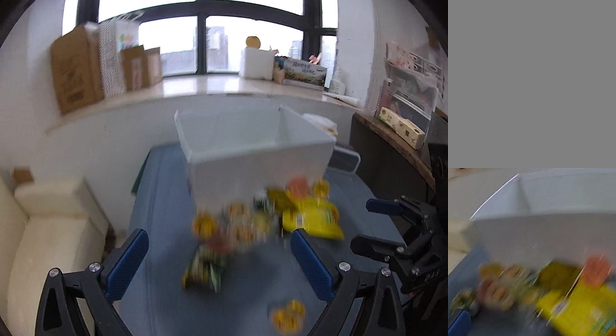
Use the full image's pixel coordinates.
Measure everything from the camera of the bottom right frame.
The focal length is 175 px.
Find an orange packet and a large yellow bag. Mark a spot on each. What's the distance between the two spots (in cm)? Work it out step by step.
Orange packet: at (597, 270), depth ≈ 22.8 cm
Large yellow bag: at (582, 319), depth ≈ 19.6 cm
Gap in the image plane ≈ 6.2 cm
Depth gap = 22.8 − 19.6 = 3.2 cm
Total distance = √(gap in the image plane² + depth gap²) = √(6.2² + 3.2²) = 7.0 cm
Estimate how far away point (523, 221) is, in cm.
23.0
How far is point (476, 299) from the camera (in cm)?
26.7
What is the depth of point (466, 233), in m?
0.83
